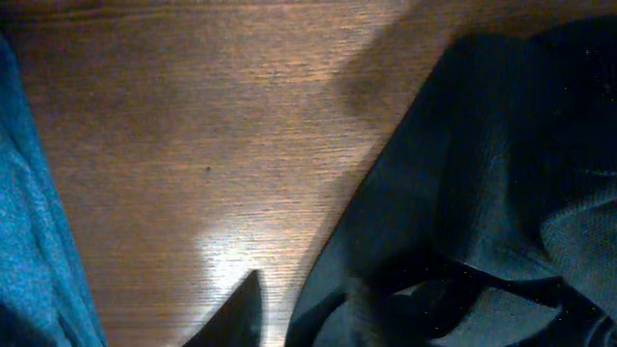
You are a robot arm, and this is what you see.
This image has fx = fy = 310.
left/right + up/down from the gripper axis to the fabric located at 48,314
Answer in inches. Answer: It's 5.1 inches to the left and 2.3 inches down.
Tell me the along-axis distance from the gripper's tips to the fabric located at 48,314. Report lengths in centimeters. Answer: Roughly 3.8 centimeters.
